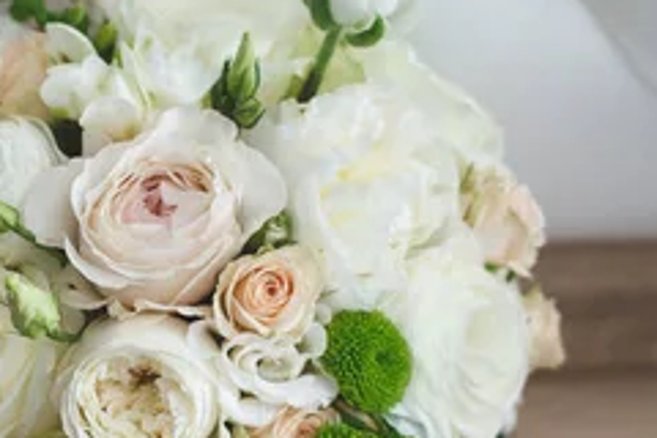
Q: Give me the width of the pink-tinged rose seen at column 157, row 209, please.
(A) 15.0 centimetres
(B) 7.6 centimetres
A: (B) 7.6 centimetres
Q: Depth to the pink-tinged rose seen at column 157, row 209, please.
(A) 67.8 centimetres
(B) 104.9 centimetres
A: (A) 67.8 centimetres
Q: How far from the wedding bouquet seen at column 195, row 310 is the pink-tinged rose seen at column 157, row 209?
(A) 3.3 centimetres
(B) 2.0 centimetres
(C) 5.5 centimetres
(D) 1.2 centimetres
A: (A) 3.3 centimetres
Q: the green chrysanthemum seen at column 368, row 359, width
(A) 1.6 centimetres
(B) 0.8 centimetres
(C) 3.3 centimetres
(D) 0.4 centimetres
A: (C) 3.3 centimetres
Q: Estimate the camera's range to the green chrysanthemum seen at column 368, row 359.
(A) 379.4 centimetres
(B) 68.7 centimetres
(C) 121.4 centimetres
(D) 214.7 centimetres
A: (B) 68.7 centimetres
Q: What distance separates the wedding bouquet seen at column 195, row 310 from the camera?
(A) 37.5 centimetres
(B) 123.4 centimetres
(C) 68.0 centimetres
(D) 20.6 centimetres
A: (C) 68.0 centimetres
